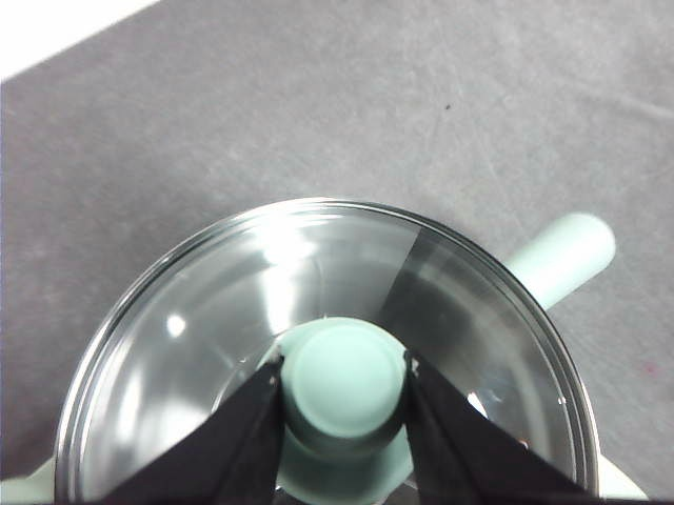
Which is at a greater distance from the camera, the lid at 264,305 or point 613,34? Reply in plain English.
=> Comparing point 613,34 and the lid at 264,305, the more distant object is point 613,34.
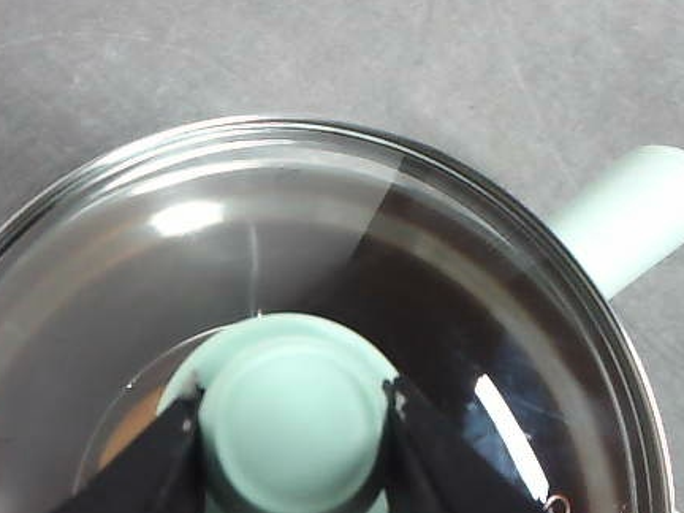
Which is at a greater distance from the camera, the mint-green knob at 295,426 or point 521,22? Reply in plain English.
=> Comparing point 521,22 and the mint-green knob at 295,426, the more distant object is point 521,22.
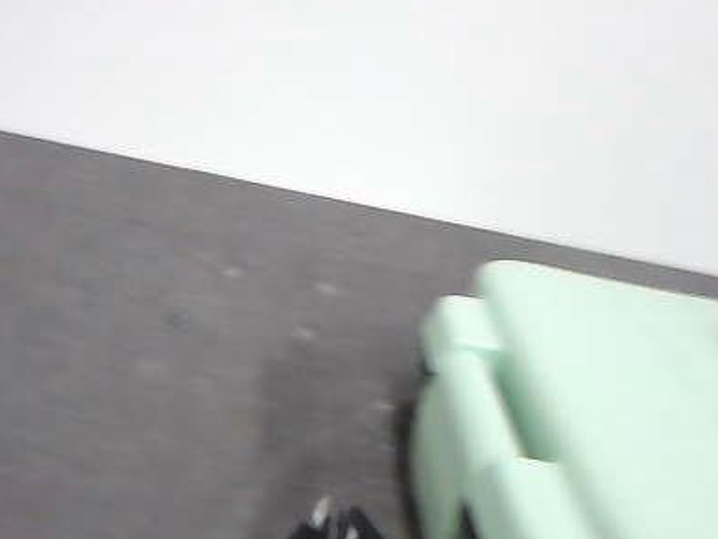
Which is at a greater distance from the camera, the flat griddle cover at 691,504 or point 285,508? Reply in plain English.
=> Comparing point 285,508 and the flat griddle cover at 691,504, the more distant object is point 285,508.
